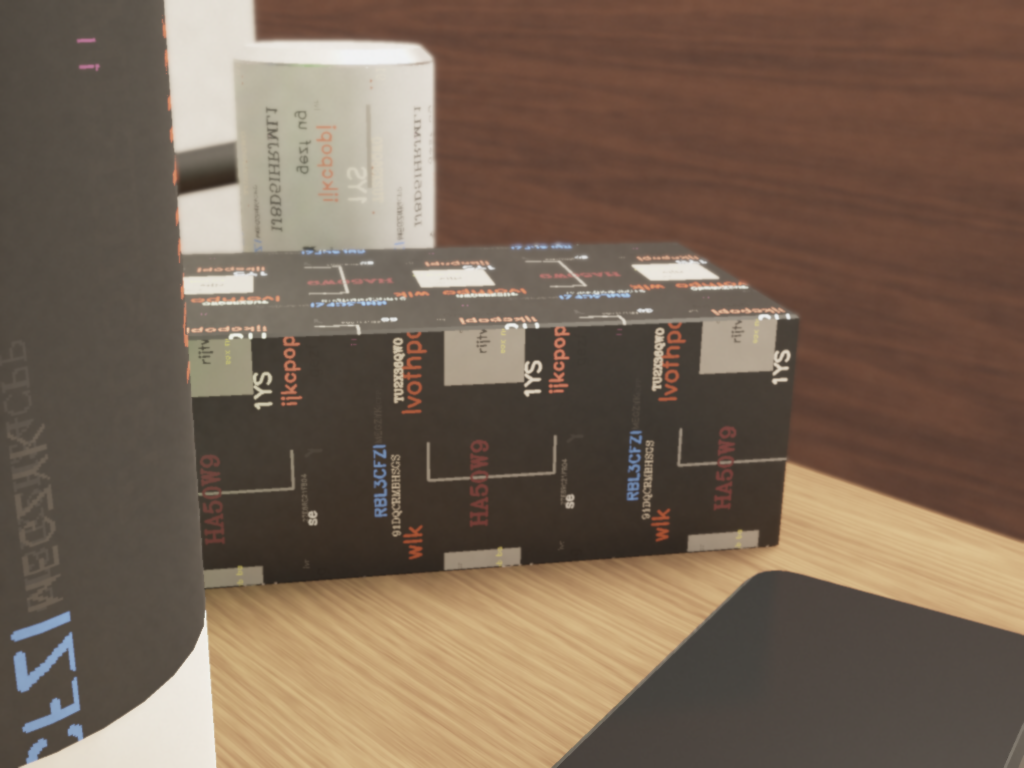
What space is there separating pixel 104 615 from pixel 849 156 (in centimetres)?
59.6

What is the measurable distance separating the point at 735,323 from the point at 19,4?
19.9cm

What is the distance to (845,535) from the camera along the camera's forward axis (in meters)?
0.333

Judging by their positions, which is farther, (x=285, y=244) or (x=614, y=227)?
(x=614, y=227)

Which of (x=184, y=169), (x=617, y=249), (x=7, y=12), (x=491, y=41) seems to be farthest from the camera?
(x=491, y=41)

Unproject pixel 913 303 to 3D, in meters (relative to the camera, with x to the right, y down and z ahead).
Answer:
(0.223, -0.045, 0.674)

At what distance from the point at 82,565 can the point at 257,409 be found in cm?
12.3

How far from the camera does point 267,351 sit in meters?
0.281

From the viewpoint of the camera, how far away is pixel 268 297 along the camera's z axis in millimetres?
313

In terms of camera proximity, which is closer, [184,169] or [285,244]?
[285,244]

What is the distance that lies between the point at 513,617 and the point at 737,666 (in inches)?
2.28

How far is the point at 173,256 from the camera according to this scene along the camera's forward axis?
17.8 centimetres

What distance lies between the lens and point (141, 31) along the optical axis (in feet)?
0.529

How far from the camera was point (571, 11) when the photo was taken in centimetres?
82.3

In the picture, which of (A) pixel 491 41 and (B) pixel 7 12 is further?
(A) pixel 491 41

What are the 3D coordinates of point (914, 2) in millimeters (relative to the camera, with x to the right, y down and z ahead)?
(212, -201, 639)

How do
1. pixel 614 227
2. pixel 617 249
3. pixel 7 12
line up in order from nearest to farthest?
pixel 7 12, pixel 617 249, pixel 614 227

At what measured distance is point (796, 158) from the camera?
2.337 feet

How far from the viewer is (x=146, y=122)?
0.540 ft

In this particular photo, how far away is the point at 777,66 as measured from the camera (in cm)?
71.0

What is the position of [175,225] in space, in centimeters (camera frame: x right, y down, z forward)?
(-5.0, -2.3, 17.9)

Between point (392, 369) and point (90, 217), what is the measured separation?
0.137 metres

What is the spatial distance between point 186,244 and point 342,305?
315.7 centimetres
